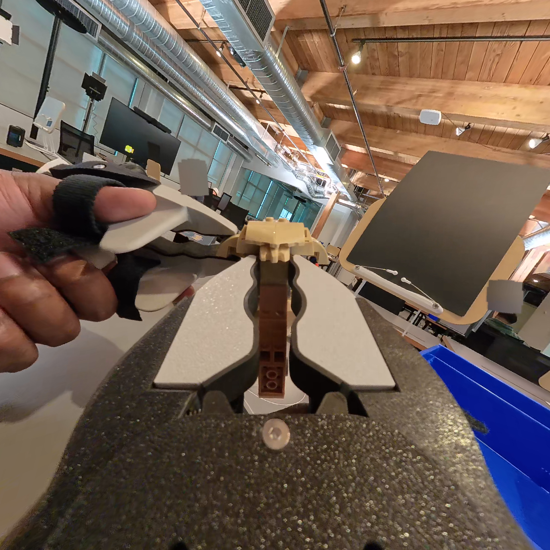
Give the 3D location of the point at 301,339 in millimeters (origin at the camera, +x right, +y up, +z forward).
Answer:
(9, -21, 76)

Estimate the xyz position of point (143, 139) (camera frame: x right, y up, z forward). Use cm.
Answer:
(-244.4, 251.8, 430.3)

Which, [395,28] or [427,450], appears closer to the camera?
[427,450]

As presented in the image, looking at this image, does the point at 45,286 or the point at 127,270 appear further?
the point at 127,270

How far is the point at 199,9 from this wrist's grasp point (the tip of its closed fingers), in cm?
513.3

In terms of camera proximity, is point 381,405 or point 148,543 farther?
point 381,405

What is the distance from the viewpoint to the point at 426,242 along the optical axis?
0.561 m

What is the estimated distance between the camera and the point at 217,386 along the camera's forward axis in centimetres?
6.5

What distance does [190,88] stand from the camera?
4.750 m

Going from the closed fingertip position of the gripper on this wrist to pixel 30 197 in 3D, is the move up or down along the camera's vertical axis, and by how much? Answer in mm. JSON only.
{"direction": "up", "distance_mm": 32}

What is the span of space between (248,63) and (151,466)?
12.479ft

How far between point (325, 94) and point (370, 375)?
4.648m

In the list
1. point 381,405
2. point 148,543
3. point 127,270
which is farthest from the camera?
point 127,270

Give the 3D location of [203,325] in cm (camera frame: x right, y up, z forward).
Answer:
(-2.5, -1.8, 8.1)

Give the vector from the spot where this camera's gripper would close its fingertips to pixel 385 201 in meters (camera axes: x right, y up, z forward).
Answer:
(0.309, 0.196, 0.503)

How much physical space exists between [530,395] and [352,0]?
349.7 cm

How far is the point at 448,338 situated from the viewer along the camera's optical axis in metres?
1.911

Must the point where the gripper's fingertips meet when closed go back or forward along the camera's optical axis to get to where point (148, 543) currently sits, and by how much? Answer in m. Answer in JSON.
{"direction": "back", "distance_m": 0.107}

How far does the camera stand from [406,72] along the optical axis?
301.1 centimetres

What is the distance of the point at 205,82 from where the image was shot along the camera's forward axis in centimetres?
443.1

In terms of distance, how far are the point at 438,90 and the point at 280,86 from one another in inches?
78.10

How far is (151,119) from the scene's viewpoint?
13.484 feet

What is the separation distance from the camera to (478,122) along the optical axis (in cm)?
275.9

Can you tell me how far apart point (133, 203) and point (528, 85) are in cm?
413.4

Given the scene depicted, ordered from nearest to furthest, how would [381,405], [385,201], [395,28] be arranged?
[381,405] < [385,201] < [395,28]

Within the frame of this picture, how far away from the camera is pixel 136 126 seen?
4194 millimetres

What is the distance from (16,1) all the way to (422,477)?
6.912 metres
